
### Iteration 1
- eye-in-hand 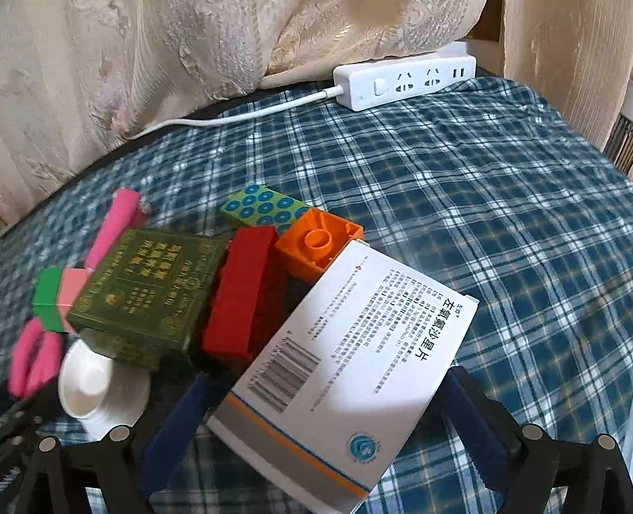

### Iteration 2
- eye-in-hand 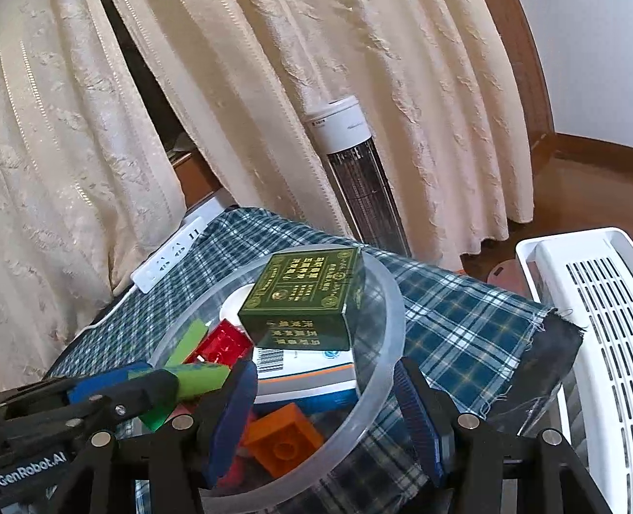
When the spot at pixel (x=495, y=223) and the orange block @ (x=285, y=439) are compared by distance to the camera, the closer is the orange block @ (x=285, y=439).
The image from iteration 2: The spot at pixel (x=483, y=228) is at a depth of 1139 millimetres.
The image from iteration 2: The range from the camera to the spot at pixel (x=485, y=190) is 1044 millimetres.
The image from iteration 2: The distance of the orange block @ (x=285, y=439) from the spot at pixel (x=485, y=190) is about 1202 millimetres.
